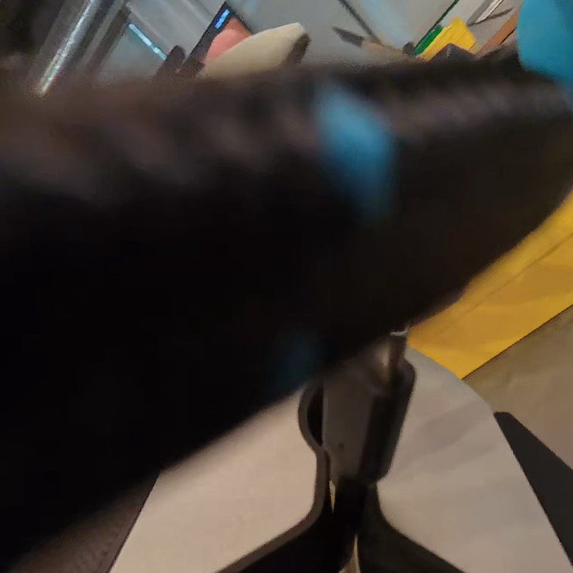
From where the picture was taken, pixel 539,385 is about 30.7 centimeters away.
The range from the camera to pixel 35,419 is 3.9 centimeters.
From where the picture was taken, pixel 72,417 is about 4.0 centimeters away.
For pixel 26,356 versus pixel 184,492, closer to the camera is pixel 26,356.
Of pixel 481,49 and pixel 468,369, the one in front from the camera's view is pixel 468,369.
